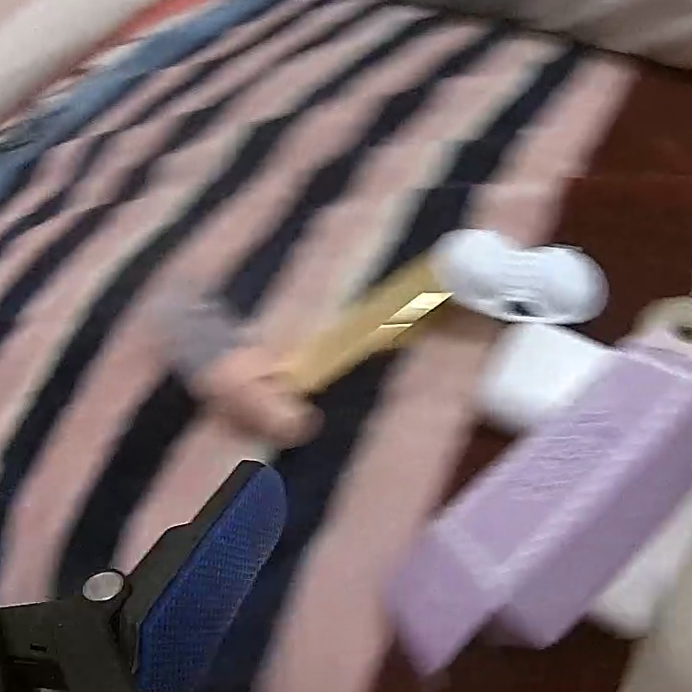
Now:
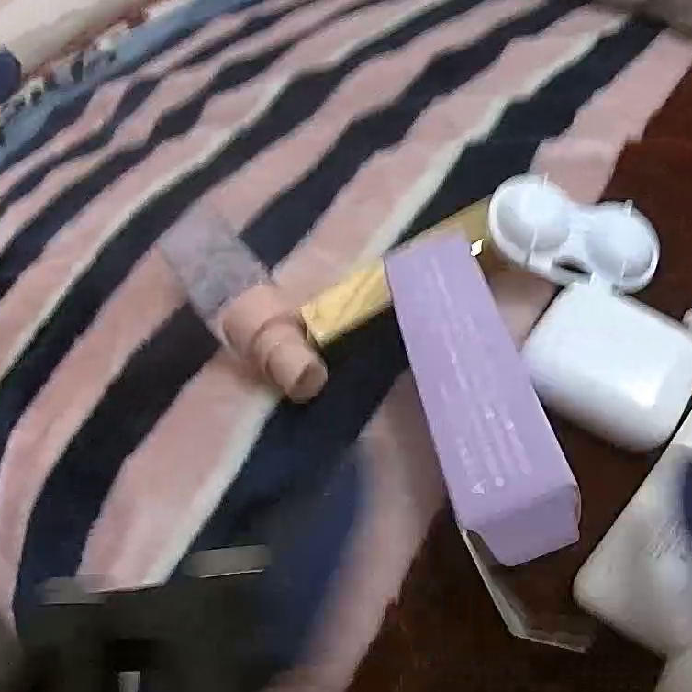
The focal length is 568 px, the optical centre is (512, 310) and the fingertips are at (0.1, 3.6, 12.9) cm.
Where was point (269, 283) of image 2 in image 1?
[247, 343]
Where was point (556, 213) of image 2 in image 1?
[502, 261]
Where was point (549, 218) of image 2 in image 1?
[496, 267]
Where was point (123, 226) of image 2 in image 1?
[96, 292]
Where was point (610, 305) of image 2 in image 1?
[552, 336]
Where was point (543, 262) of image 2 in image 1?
[493, 304]
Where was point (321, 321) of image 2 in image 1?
[301, 375]
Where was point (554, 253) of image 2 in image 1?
[504, 298]
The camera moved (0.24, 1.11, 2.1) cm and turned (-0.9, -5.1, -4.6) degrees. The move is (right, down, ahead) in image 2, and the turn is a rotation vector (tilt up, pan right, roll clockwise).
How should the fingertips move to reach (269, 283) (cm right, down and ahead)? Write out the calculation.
Match in image 1: (247, 343)
Lens distortion: too large to triangulate
Depth by eye ≈ 17.6 cm
Right of the camera ≈ -8.1 cm
Down from the camera ≈ -0.9 cm
From the fingertips = (right, down, depth) - fingertips = (-8.1, -0.9, 17.6) - (0.1, 3.6, 12.9) = (-8.2, -4.5, 4.7) cm
If I closed now, would that point be between the fingertips? no
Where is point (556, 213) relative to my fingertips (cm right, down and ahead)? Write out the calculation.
Match in image 1: (502, 261)
Lens distortion: small
With the camera's turn undone = (502, 261) rotated by (0.9, 5.1, 4.6) degrees = (557, 253)
Parallax in y = 253 - 213 = 40 px
Pixels from centre = 253 - 310 = -57 px
Depth = (focal length × move down - pixels from centre × move ahead) / parallax = (568 × 1.11 - (-57) × 2.1) / 40 = (630.48 - (-119.7)) / 40 = 750.18 / 40 = 18.8 cm
Right of the camera = (x - centre x) × depth / focal length = (556 - 512) × 18.8 / 568 = 1.5 cm
Down from the camera = (y - centre y) × depth / focal length = (213 - 310) × 18.8 / 568 = -3.2 cm
From the fingertips = (right, down, depth) - fingertips = (1.5, -3.2, 18.8) - (0.1, 3.6, 12.9) = (1.4, -6.8, 5.9) cm
If I closed now, would that point be between the fingertips? no
